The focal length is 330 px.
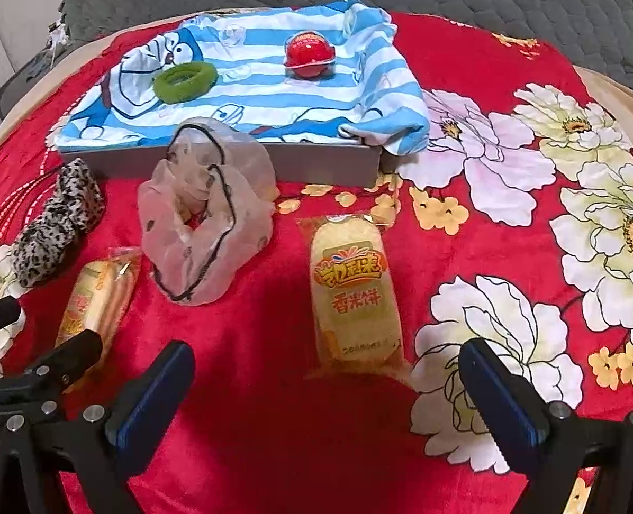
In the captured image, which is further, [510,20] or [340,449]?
[510,20]

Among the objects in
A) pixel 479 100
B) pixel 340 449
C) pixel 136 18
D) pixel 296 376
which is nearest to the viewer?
pixel 340 449

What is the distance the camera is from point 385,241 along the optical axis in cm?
18.7

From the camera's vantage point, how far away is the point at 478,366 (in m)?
0.09

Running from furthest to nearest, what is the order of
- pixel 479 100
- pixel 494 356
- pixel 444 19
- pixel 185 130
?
pixel 444 19 > pixel 479 100 > pixel 185 130 > pixel 494 356

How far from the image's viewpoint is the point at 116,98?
0.917 ft

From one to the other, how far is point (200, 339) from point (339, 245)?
93 mm

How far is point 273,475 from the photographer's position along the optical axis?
13.1 centimetres

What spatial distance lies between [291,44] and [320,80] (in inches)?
1.91

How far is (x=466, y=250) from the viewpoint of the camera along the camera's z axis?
0.580 feet

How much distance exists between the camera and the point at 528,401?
67 millimetres

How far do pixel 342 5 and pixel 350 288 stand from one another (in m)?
0.34

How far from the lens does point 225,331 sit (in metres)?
0.17

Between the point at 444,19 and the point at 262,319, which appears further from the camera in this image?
the point at 444,19

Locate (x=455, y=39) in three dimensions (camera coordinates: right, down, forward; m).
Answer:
(0.184, -0.291, 0.334)

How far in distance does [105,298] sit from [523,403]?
8.00 inches

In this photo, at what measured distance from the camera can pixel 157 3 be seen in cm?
47.4

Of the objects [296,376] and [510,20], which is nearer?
[296,376]

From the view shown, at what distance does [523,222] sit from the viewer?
184 mm

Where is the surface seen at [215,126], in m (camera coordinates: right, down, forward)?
(-0.062, -0.079, 0.181)

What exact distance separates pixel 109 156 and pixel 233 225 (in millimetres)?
162

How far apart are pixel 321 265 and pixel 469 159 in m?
0.14

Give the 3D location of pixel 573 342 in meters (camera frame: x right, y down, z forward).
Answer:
(0.149, 0.052, 0.140)
